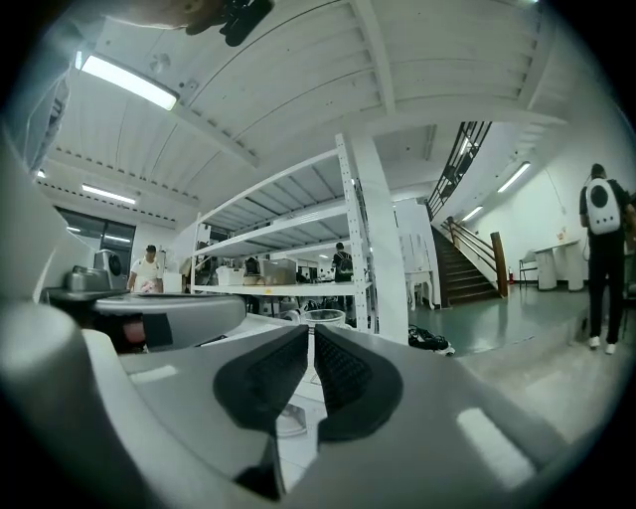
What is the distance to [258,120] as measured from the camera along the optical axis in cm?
139.1

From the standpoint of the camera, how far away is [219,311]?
0.279 ft

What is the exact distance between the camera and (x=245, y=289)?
103.4 cm

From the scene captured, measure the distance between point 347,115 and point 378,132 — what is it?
16.64 inches

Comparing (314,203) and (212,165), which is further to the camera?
(212,165)

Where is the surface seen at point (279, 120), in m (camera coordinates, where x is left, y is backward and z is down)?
(0.417, -1.440, -1.556)

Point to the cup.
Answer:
(323, 318)

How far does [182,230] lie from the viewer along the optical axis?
12.033 ft

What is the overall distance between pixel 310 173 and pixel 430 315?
2.73m

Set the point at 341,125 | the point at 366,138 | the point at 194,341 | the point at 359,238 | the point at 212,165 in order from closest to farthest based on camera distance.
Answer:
the point at 194,341, the point at 359,238, the point at 366,138, the point at 341,125, the point at 212,165

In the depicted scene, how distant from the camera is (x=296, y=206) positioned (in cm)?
157.8

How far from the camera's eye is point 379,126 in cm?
128.5

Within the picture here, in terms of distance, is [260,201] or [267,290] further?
[260,201]

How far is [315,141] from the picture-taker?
164.3cm

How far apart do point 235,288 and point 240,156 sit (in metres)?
1.75

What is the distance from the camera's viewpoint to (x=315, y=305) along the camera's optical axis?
2.20m

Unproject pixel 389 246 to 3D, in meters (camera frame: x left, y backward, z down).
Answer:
(-0.545, -1.034, -0.035)

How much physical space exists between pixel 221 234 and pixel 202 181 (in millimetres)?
3333
